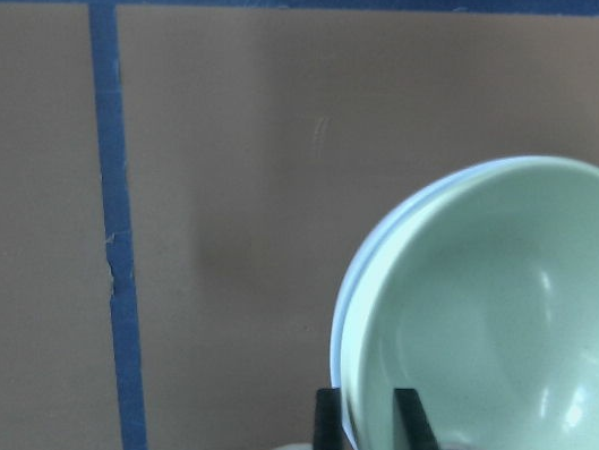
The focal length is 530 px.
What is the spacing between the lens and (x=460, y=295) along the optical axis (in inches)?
8.59

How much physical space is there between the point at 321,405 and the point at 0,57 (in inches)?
6.73

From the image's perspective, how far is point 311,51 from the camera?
8.44 inches

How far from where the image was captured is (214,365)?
0.225m

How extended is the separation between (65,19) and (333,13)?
0.102 meters

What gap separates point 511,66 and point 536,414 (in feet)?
0.489

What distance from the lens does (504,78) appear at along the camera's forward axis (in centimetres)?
22.6

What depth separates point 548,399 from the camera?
0.214m

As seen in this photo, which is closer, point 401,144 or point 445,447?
point 445,447

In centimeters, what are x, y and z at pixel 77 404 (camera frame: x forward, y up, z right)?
(21.9, -7.4, -9.1)

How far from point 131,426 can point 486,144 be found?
19.4 centimetres

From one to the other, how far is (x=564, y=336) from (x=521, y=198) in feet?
0.220

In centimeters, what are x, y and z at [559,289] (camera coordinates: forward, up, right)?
(21.4, -2.7, 10.9)

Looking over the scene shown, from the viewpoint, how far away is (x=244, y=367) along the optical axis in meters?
0.226

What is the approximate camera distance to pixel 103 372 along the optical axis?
0.719 feet

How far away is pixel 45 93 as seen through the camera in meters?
0.204

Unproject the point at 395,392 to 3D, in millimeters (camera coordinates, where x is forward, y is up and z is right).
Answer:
(152, -49, 28)

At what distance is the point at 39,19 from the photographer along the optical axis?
0.660 feet

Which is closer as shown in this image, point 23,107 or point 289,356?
point 23,107

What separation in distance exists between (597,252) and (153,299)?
0.584 ft
